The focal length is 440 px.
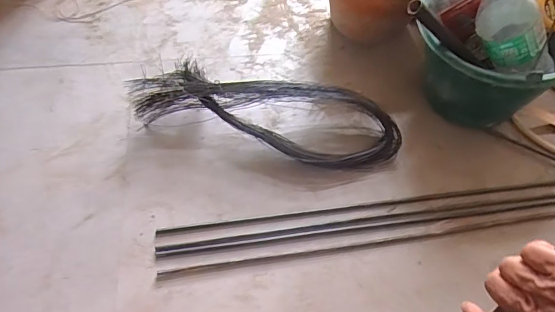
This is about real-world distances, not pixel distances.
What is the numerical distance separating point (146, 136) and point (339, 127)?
1.127 feet

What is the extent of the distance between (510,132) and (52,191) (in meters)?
0.795

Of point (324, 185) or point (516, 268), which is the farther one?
point (324, 185)

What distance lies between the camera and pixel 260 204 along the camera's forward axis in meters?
0.716

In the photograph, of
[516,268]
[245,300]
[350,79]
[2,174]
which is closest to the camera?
[516,268]

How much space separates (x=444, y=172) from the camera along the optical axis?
2.488 feet

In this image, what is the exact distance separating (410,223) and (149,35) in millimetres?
622

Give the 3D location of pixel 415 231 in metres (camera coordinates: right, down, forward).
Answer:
(0.219, 0.120, 0.693)

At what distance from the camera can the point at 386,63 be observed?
2.952 ft

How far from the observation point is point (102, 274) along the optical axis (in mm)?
636

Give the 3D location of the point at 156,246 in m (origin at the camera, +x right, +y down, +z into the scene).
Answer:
(-0.183, 0.137, 0.661)

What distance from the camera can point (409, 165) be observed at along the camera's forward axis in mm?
760

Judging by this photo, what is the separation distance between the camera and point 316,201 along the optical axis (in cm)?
71.0

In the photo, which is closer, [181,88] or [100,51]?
[181,88]

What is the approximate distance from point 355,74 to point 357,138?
0.541 ft

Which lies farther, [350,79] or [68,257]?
[350,79]

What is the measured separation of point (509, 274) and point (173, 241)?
1.537 ft

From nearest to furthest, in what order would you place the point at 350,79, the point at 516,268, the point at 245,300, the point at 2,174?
the point at 516,268 → the point at 245,300 → the point at 2,174 → the point at 350,79

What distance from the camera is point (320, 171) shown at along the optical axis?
73.5 centimetres

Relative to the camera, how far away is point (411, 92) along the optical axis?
856 mm

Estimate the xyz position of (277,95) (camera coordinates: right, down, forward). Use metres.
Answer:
(0.000, -0.103, 0.740)

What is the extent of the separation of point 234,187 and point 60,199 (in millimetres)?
275

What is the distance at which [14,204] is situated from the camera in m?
0.689
